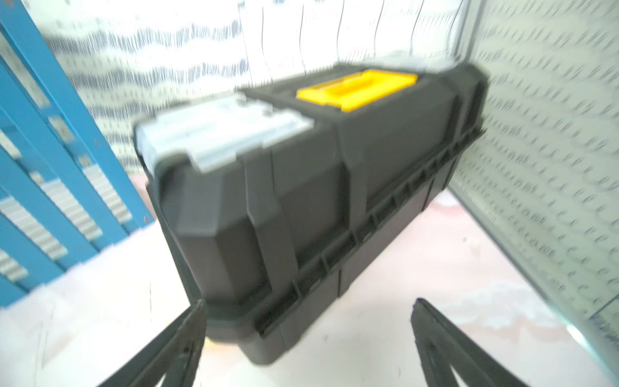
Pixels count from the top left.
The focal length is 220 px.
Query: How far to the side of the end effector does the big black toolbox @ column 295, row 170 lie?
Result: Roughly 7 mm to the left for the big black toolbox.
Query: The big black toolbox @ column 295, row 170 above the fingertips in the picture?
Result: Yes.
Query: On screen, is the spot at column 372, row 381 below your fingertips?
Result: Yes.
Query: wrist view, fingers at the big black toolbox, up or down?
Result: Shift up.
